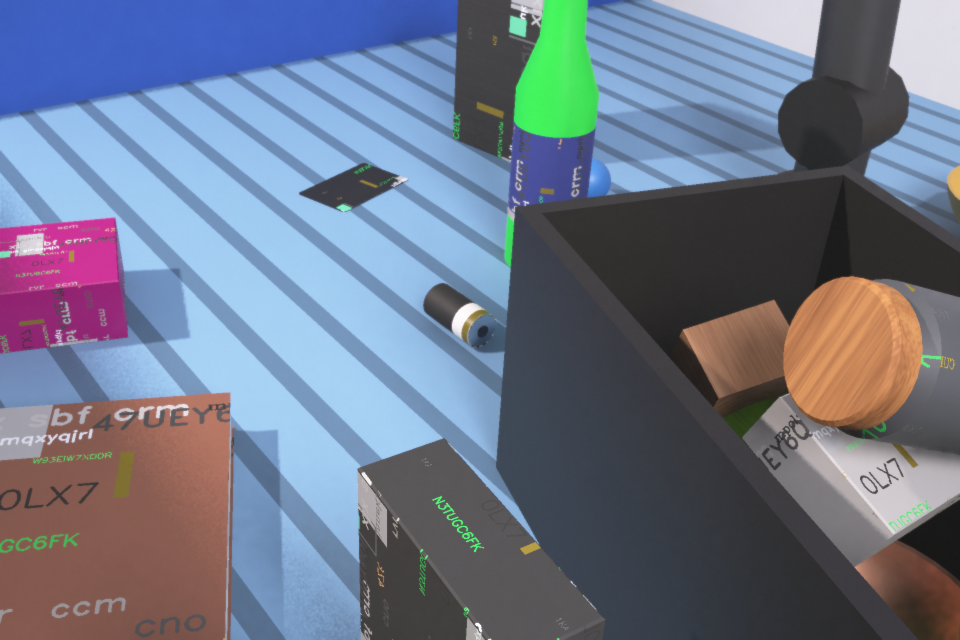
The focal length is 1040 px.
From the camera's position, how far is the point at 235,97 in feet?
3.533

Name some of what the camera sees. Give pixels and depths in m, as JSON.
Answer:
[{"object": "battery", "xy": [459, 315], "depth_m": 0.704}, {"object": "jar", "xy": [878, 362], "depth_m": 0.375}]

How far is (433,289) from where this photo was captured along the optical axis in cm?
72.6

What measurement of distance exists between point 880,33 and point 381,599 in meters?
0.611

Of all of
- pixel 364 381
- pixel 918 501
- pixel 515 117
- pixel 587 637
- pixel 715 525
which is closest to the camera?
pixel 587 637

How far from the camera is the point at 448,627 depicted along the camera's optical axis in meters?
0.325

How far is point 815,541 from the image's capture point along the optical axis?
0.328m

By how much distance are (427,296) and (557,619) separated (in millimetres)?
435

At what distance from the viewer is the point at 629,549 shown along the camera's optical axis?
1.472ft

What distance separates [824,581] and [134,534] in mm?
339

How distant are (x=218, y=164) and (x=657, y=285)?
516mm

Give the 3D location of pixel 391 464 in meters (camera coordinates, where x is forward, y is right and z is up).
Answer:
(0.362, -0.031, -0.050)

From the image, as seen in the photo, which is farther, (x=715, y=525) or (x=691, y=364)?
(x=691, y=364)

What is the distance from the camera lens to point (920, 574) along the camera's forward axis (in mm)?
506

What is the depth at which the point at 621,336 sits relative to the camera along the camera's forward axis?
425 millimetres

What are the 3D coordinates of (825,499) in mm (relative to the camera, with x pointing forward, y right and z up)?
(430, 143, -74)

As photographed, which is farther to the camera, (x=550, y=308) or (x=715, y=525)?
(x=550, y=308)

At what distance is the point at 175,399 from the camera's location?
1.982 feet
